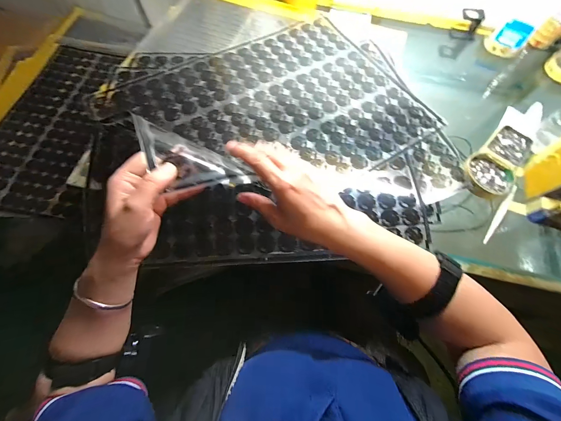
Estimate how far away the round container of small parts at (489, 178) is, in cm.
43.1
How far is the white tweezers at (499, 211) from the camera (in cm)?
41.2
